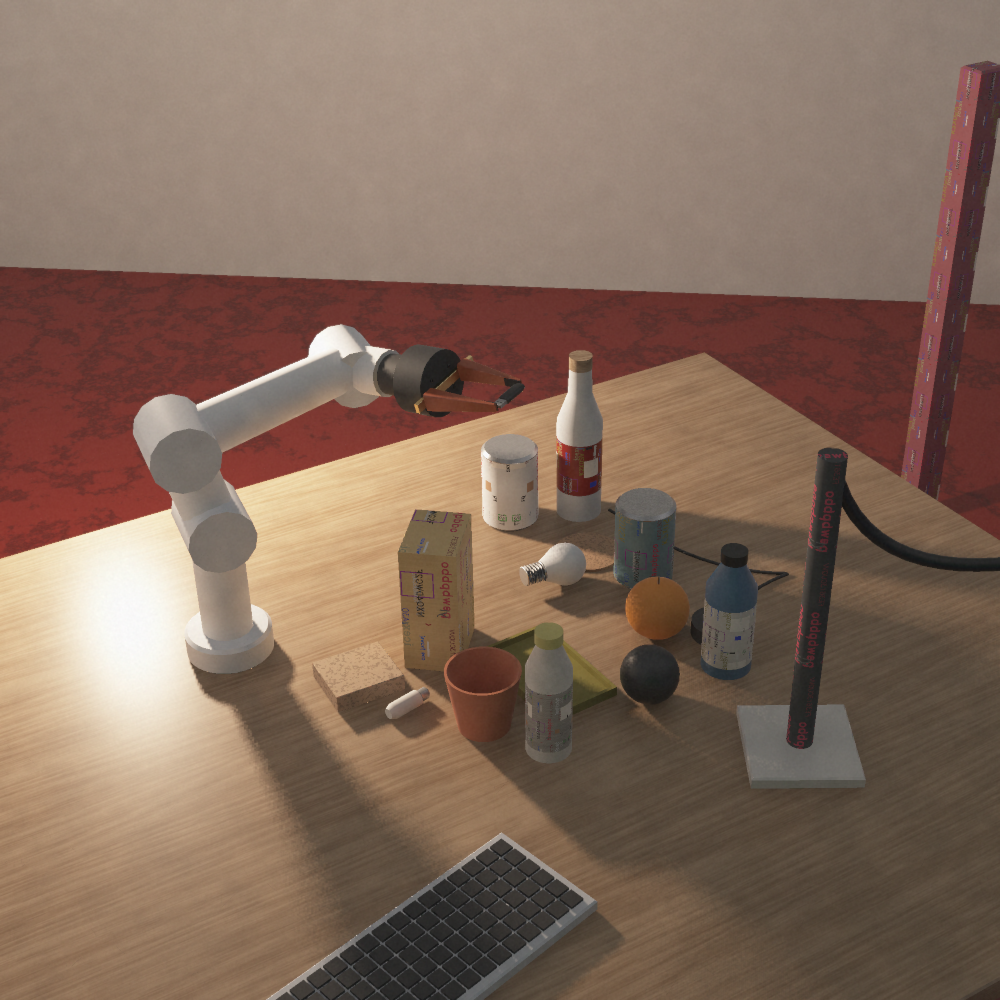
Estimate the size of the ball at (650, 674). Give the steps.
Real size ≈ 6.6 cm
Edges: (650, 644), (650, 704)
Apparent size = 704 − 644 = 60 px
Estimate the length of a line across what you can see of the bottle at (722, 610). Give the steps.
Real size ≈ 5.7 cm
Edges: (704, 609), (755, 613)
Apparent size = √((755 − 704)² + (613 − 609)²) = 51 px
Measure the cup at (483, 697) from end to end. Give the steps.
Real size ≈ 10.3 cm
Edges: (483, 647), (483, 741)
Apparent size = 741 − 647 = 94 px
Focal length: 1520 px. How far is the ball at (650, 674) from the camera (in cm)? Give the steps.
Depth = focal length × real size ÷ apparent size = 1520 × 6.6 ÷ 60 = 167.2 cm
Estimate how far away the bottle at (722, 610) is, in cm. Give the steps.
Depth = focal length × real size ÷ apparent size = 1520 × 5.7 ÷ 51 = 169.9 cm
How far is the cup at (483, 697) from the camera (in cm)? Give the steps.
Depth = focal length × real size ÷ apparent size = 1520 × 10.3 ÷ 94 = 166.6 cm
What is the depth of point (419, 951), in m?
1.384
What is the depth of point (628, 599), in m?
1.785
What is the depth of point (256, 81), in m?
3.932
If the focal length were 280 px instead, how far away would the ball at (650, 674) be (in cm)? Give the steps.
Depth = focal length × real size ÷ apparent size = 280 × 6.6 ÷ 60 = 30.8 cm
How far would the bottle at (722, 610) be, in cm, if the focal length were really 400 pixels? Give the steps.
Depth = focal length × real size ÷ apparent size = 400 × 5.7 ÷ 51 = 44.7 cm
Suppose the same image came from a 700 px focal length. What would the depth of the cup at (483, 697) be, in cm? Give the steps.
Depth = focal length × real size ÷ apparent size = 700 × 10.3 ÷ 94 = 76.7 cm
